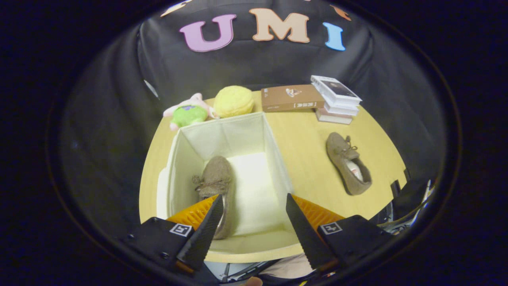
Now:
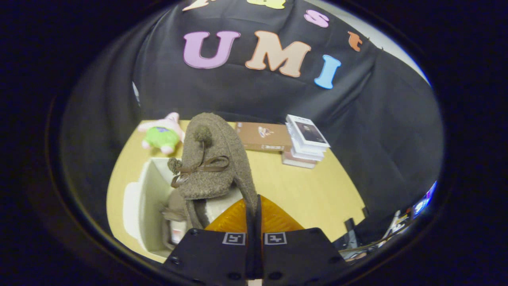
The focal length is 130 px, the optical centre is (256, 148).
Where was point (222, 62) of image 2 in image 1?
[229, 41]
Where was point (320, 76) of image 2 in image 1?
[329, 40]
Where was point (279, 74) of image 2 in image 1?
[289, 42]
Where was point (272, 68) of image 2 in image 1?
[280, 37]
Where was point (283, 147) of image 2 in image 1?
[316, 103]
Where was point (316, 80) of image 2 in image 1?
[327, 43]
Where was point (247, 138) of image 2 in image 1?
[277, 100]
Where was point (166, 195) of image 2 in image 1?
[201, 169]
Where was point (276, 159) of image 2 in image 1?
[311, 117]
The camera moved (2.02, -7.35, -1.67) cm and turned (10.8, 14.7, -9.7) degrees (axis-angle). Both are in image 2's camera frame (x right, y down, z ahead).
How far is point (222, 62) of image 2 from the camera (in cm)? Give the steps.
In image 1: (229, 41)
Lens distortion: too large to triangulate
Depth ≈ 56.3 cm
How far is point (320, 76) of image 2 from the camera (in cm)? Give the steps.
In image 1: (329, 40)
Lens distortion: too large to triangulate
Depth ≈ 71.6 cm
